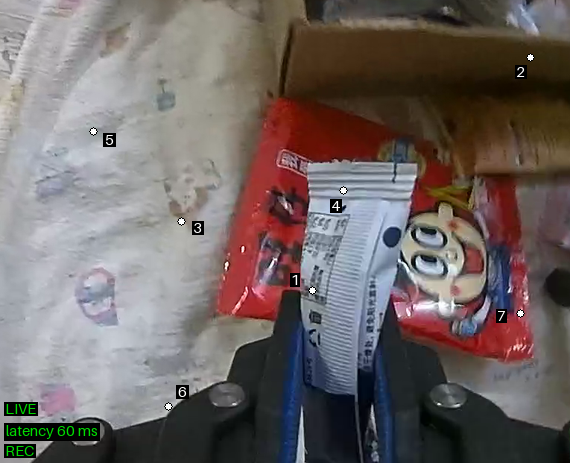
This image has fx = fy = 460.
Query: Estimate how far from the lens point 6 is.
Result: 18.0 centimeters from the camera.
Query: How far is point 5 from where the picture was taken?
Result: Point 5 sits about 21.1 centimeters away.
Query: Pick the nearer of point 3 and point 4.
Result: Point 4 is closer.
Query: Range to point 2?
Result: Its depth is about 15.3 centimeters.
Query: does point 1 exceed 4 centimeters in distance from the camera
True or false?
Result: True
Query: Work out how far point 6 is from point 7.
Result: ~15.0 centimeters
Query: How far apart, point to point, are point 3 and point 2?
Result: Best guess: 16.3 centimeters.
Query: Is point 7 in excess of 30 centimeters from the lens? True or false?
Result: False
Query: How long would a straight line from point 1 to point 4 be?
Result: They're about 2.4 centimeters apart.
